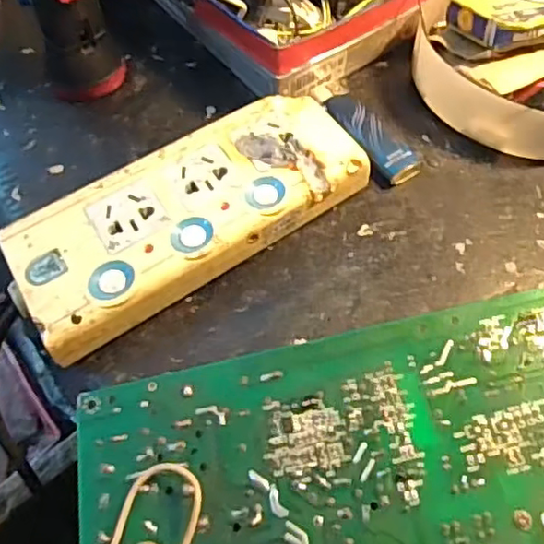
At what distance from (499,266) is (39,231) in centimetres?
22.4

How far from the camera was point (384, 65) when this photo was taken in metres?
0.381

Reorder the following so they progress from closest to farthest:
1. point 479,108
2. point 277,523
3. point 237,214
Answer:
point 277,523 → point 237,214 → point 479,108

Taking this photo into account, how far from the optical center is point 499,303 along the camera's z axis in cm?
26.3

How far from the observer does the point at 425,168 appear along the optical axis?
0.336 m

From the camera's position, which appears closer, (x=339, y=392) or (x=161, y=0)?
(x=339, y=392)

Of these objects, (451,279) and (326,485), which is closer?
(326,485)

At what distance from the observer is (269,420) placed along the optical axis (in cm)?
24.5

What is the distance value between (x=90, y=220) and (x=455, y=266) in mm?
178

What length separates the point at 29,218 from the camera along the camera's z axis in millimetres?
297

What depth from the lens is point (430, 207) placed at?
12.73 inches

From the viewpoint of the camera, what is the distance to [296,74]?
0.340 metres

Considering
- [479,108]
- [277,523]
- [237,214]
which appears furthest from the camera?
[479,108]

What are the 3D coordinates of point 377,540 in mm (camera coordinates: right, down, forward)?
(36, 87, 228)

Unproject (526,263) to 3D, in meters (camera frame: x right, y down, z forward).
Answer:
(0.128, -0.007, 0.308)

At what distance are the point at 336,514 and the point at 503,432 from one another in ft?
0.225

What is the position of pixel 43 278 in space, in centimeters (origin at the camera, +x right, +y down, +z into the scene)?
(-10.1, 0.0, 28.1)

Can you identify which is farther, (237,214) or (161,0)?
(161,0)

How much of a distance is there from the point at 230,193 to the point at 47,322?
0.325ft

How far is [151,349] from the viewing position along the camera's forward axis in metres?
0.296

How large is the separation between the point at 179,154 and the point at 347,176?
87mm

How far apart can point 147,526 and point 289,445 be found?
55 mm

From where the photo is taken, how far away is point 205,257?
0.286 metres
